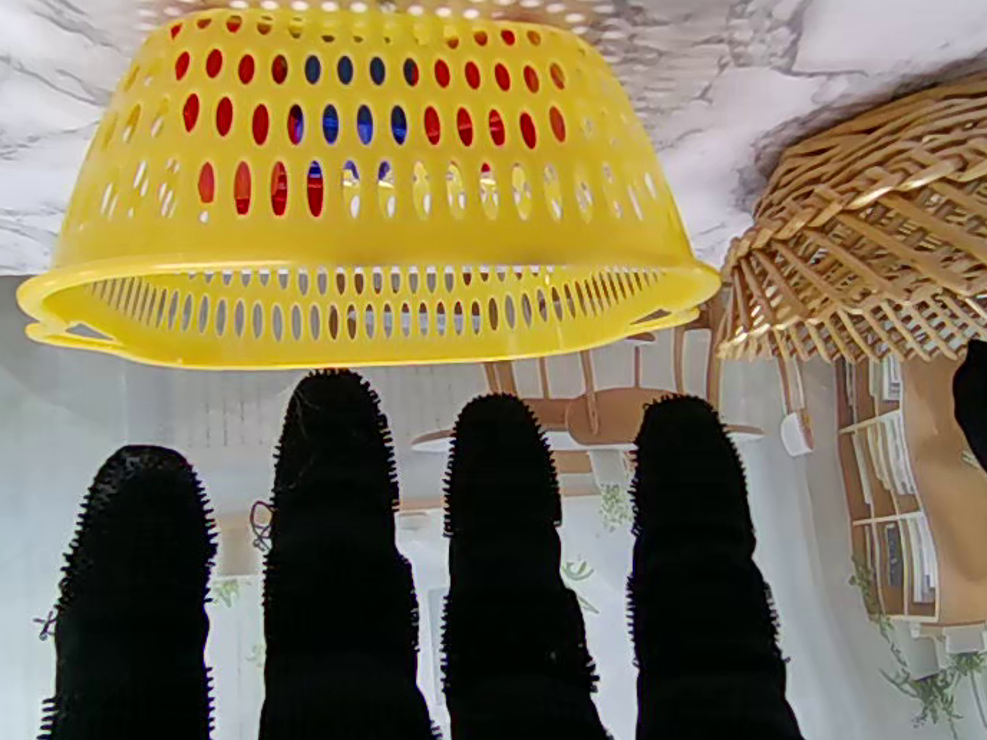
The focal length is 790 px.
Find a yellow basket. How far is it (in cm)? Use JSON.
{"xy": [375, 197], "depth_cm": 15.4}
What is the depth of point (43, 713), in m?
0.565
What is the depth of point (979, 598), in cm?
96.2
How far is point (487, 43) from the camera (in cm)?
18.3
